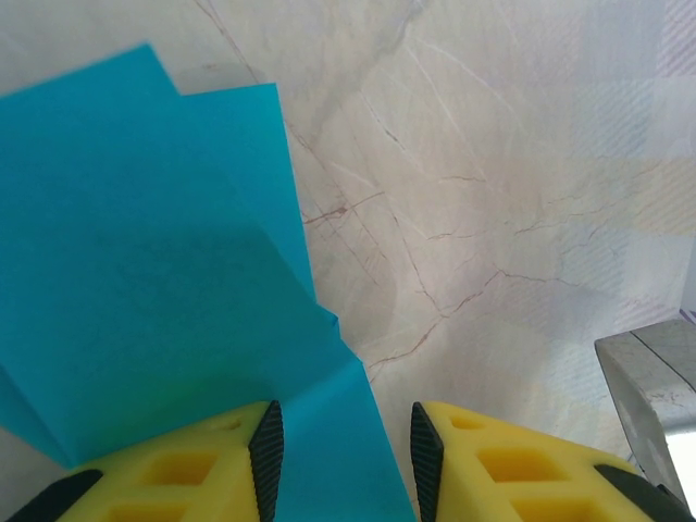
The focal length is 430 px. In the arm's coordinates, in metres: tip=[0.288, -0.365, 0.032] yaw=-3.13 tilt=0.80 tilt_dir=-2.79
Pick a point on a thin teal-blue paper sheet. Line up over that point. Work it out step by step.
Thin teal-blue paper sheet: pixel (160, 310)
Spot straight below the gripper: (316, 407)
Gap right in the picture ≈ -0.034 m
Gap up in the picture ≈ 0.031 m
Picture right, in the arm's axes = (cos(yaw), sin(yaw)) = (cos(-3.13), sin(-3.13)) = (-1.000, -0.012)
Picture up, in the arm's axes = (-sin(yaw), cos(yaw)) = (0.012, -1.000)
Move = gap right · picture right + gap up · picture up = -0.034 · (-1.000, -0.012) + 0.031 · (0.012, -1.000) = (0.034, -0.031) m
Target = tip + move = (0.288, -0.365) + (0.034, -0.031) = (0.322, -0.396) m
Length of the move = √(0.034² + (-0.031)²) = 0.046 m
Lined up already (within 0.02 m)? 0.046 ≥ 0.02, so no
